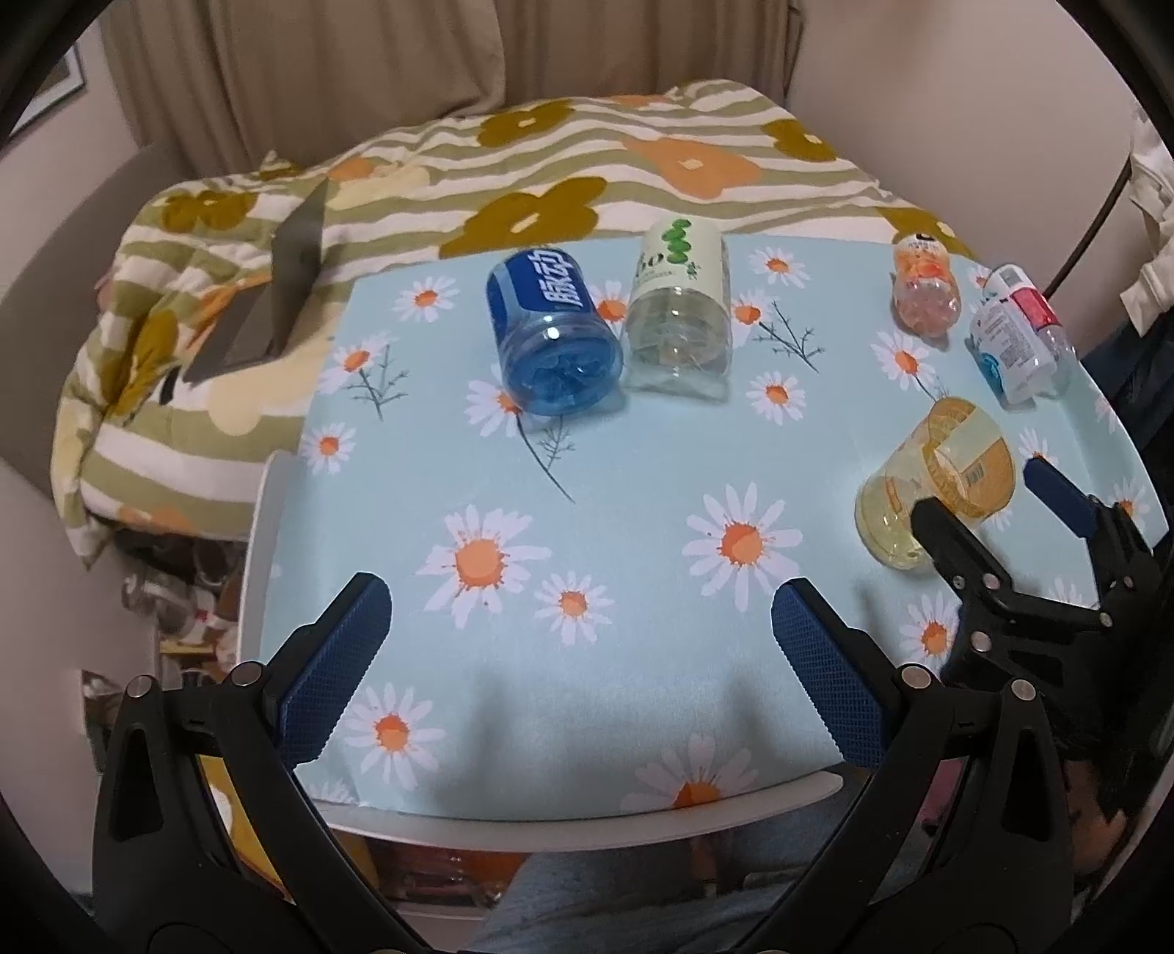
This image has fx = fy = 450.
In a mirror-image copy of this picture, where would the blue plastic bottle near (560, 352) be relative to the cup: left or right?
right

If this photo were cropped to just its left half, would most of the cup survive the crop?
no

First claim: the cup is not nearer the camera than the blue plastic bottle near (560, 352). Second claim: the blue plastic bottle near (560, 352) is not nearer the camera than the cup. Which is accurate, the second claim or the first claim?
the second claim

